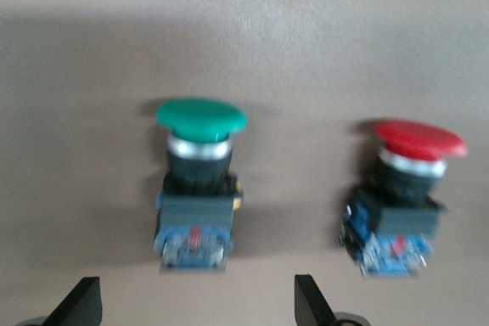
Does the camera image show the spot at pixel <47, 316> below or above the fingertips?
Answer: below
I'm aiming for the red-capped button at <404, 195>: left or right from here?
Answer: right
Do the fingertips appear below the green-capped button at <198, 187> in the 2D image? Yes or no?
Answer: yes
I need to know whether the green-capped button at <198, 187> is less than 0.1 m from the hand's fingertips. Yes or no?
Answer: yes
